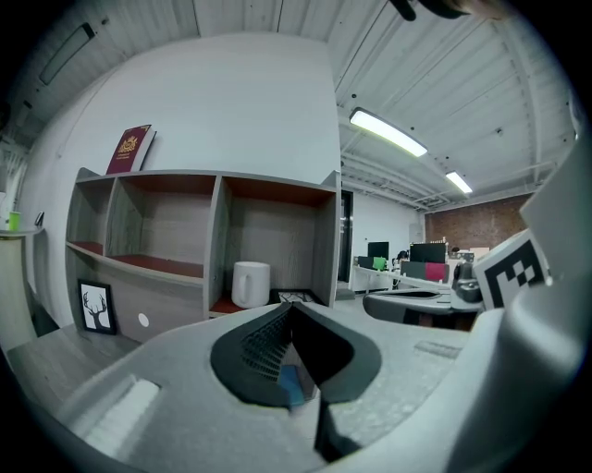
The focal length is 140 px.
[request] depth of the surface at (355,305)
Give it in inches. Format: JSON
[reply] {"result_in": 96.5}
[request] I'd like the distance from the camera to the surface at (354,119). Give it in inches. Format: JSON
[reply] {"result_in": 44.1}
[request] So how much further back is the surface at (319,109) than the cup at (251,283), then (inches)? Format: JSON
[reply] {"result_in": 7.6}
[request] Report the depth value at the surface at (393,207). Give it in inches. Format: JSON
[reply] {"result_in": 145.4}
